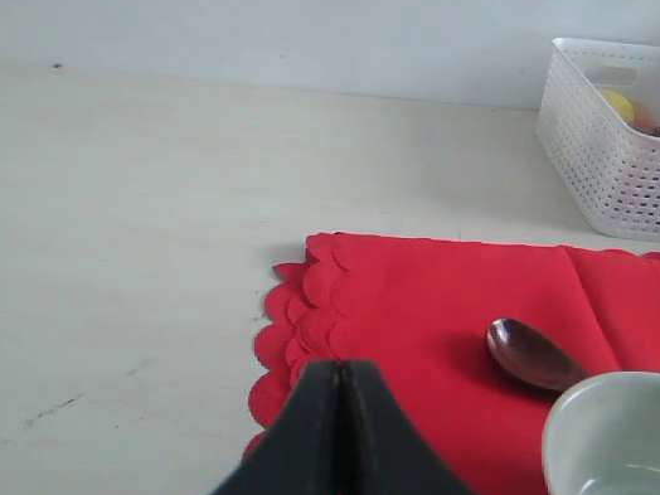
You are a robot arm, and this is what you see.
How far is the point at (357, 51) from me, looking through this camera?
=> About 64.1cm.
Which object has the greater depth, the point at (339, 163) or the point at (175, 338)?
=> The point at (339, 163).
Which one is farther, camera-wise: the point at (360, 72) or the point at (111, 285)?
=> I think the point at (360, 72).
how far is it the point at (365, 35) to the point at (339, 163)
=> 16.9cm or so.
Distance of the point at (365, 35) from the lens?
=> 63.2cm, roughly.
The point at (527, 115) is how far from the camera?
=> I'd estimate 67.1cm.
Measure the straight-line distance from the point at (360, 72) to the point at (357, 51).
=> Just about 2.4cm.
